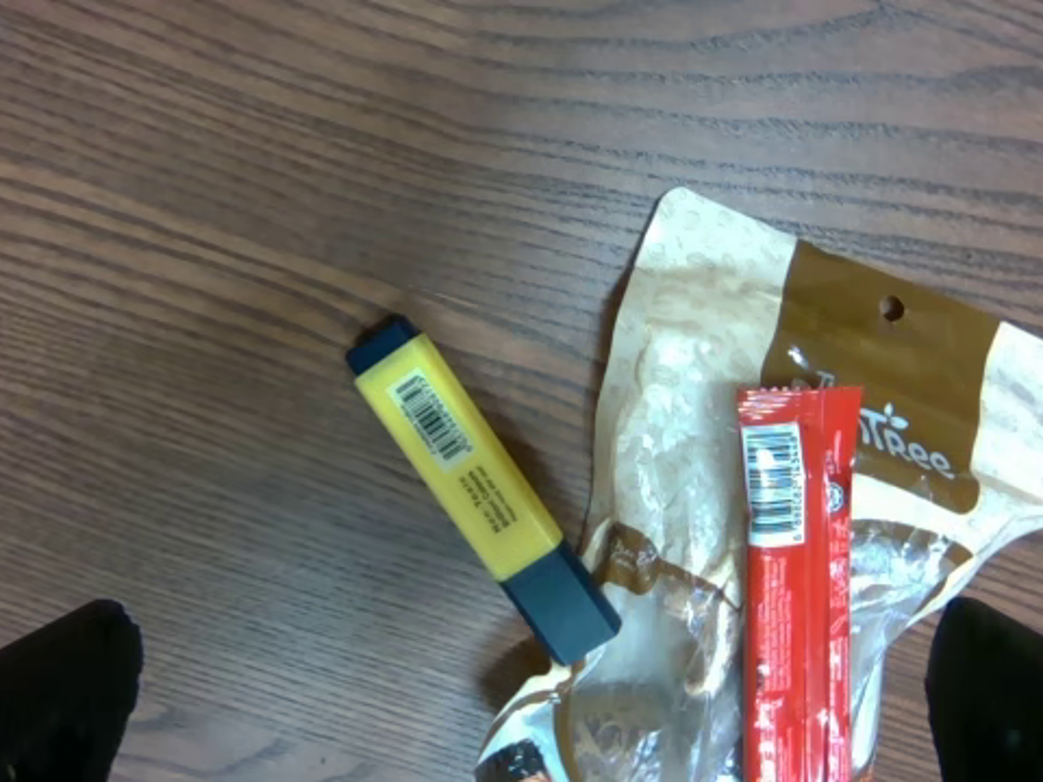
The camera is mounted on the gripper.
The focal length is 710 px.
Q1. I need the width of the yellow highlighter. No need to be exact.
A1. 1in

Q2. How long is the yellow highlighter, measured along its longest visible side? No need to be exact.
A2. 5in

